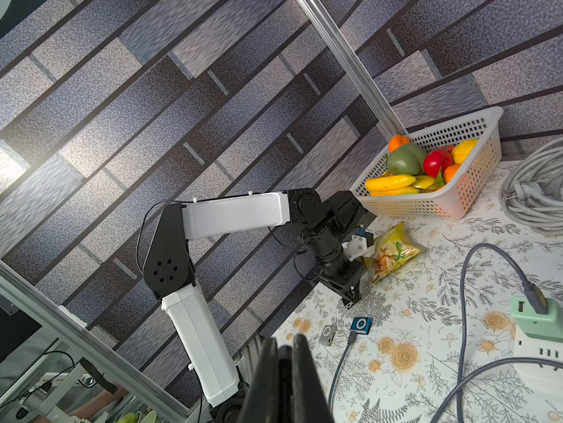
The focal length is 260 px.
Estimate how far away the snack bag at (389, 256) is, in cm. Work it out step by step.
Actual span: about 7.8 cm
Opposite edges: (378, 238), (397, 268)
Apparent span = sqrt((397 - 378)^2 + (268 - 238)^2) = 36 px
Distance from the camera = focal length * actual span / apparent span = 260 * 7.8 / 36 = 56.3 cm
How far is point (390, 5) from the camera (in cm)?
59.3
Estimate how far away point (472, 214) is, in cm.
54.6
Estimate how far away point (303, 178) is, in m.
0.80
